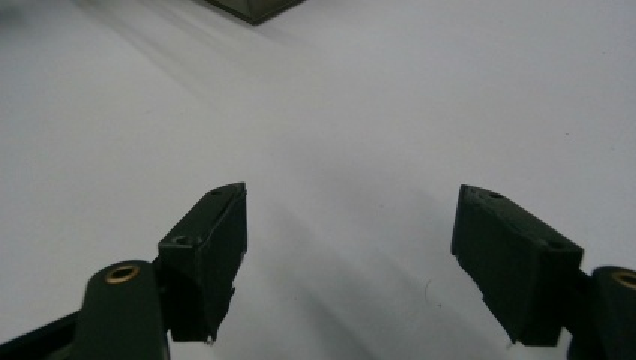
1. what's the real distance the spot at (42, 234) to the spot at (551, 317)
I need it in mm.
196 mm.
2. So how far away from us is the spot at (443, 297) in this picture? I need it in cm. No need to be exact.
12 cm.
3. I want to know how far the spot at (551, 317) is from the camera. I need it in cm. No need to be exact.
7 cm.
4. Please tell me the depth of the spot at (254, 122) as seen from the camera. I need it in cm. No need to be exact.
18 cm.
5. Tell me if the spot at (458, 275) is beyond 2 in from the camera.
Yes.
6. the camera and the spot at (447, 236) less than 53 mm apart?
No.
